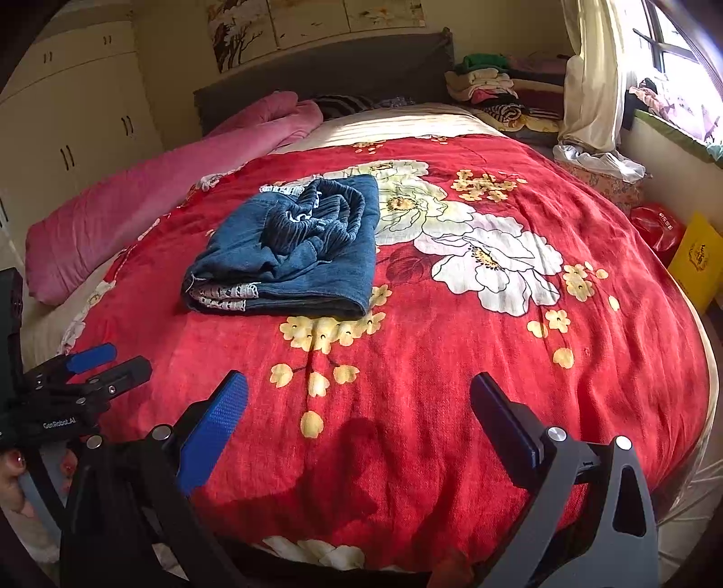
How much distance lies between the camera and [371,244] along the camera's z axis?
252 mm

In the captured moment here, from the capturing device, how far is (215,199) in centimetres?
52.3

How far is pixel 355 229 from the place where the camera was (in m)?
0.251

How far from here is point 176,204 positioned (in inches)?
25.29

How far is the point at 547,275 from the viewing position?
21.0cm

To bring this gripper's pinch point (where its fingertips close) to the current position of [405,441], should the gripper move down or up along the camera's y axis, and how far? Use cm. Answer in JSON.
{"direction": "down", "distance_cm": 4.6}

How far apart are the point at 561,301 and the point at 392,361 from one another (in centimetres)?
15.2

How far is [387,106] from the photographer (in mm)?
1549

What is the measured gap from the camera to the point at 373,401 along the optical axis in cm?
16.3

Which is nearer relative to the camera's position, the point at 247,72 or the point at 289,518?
the point at 289,518

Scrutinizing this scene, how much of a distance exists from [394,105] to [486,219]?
1735 millimetres

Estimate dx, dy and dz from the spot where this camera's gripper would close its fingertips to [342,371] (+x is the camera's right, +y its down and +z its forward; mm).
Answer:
(-12, 13, 53)

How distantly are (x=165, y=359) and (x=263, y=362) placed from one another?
0.383 ft

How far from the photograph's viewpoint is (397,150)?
0.547 m

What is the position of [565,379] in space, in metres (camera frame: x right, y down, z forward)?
(0.139, 0.055, 0.142)

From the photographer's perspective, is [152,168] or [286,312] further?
[152,168]

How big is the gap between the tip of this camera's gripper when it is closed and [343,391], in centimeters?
5.0

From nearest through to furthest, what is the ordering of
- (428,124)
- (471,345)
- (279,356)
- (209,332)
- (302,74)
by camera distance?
(471,345)
(279,356)
(209,332)
(428,124)
(302,74)

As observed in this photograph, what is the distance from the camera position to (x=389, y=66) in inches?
58.78

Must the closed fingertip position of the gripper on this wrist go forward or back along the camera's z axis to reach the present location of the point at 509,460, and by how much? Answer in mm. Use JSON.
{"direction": "back", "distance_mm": 60}

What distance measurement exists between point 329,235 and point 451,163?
333 millimetres

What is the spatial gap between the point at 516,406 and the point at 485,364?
0.090m

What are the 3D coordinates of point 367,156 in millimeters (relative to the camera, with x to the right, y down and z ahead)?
(18, -309, 551)

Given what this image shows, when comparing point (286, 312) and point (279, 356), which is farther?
point (286, 312)

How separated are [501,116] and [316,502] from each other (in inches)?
69.09

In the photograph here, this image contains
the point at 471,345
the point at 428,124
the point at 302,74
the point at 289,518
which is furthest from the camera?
the point at 302,74

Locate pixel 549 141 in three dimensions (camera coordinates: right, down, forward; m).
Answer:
(1.112, -0.913, 1.141)
